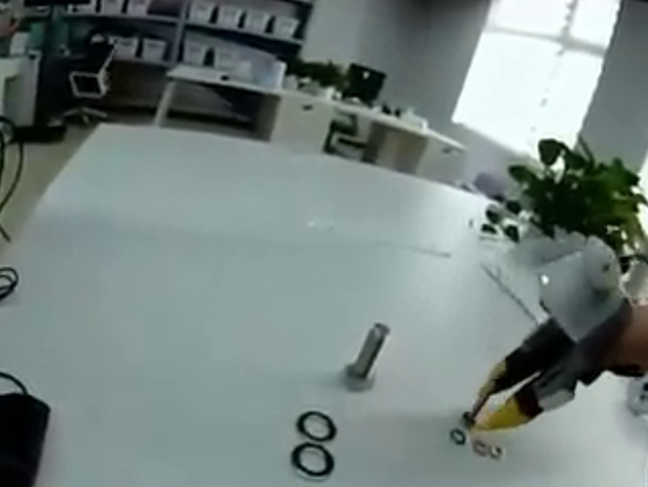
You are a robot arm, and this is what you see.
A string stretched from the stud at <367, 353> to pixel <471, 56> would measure 501.1 centimetres.
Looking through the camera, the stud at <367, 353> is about 39.6 centimetres away.
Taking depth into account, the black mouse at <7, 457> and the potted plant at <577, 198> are 117.0 centimetres apart.
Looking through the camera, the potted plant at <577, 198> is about 96.0 centimetres away.
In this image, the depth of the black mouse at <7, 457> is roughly 19.2 centimetres.
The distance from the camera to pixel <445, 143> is 314.3 centimetres.
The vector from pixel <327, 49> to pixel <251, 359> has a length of 563.5 centimetres.
